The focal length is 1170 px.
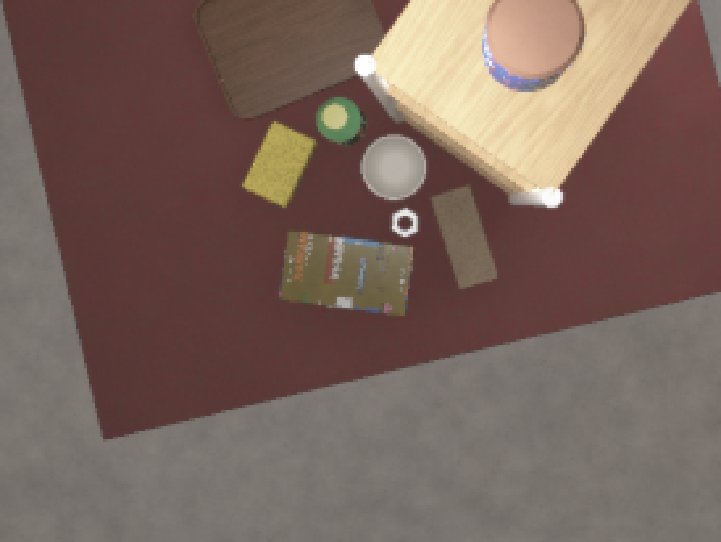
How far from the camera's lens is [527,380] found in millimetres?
2338

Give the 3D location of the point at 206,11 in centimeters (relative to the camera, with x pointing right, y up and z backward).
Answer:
(-20.7, 34.7, -155.2)

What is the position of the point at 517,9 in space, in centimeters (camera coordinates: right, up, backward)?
(11.5, 19.2, -84.0)

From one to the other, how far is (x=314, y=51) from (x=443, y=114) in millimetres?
621

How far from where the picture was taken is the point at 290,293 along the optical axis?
60.12 inches

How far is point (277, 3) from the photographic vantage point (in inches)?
60.77

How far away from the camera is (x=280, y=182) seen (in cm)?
152.8

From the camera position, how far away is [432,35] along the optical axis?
0.955m

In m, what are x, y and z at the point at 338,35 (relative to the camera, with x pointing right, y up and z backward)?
(-0.030, 0.314, -1.540)

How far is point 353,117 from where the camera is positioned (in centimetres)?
142.5

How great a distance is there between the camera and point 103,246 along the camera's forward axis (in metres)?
1.584

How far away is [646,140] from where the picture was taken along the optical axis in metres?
1.519

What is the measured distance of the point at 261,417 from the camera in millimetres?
2384
